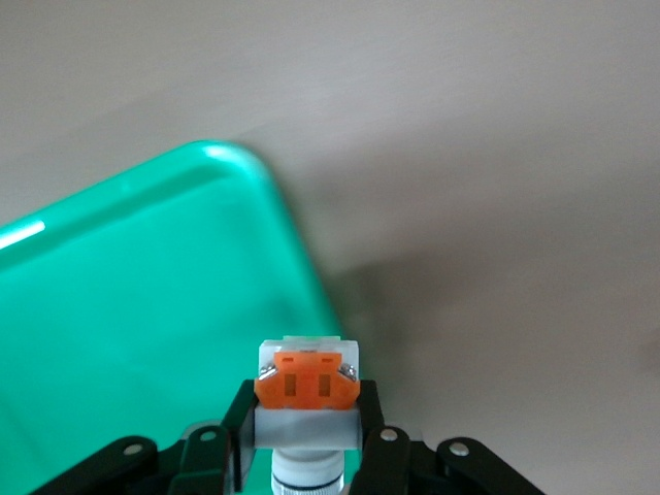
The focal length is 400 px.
Input: how far away is the white-bodied button at column 306, row 390 from point column 454, row 239
Output: 0.171 meters
Input: how far away is point column 150, row 213 from point column 591, row 250
Output: 0.302 meters
Input: how far away is point column 271, row 69 from point column 569, row 97
Output: 0.183 meters
Input: how far away is point column 560, row 188 from point column 137, row 109
Output: 0.279 meters
